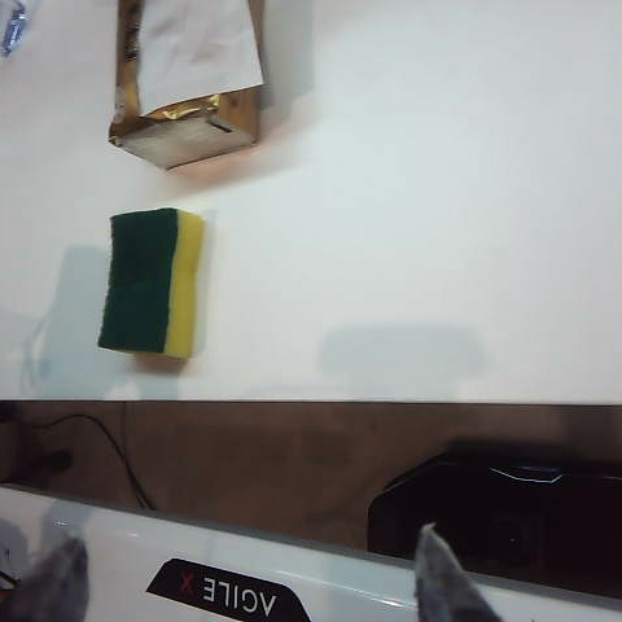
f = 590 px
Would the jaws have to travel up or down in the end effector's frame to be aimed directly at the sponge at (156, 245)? It's down.
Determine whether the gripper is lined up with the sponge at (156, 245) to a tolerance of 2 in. no
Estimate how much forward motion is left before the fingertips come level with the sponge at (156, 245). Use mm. 315 mm ahead.
